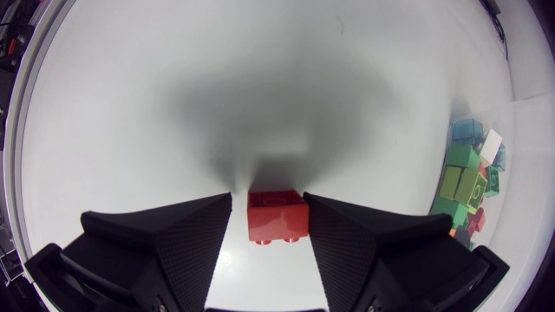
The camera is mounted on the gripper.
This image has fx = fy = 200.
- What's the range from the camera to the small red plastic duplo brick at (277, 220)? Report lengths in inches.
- Roughly 4.1 in.
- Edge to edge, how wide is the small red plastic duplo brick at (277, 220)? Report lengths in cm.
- Close to 3.4 cm.
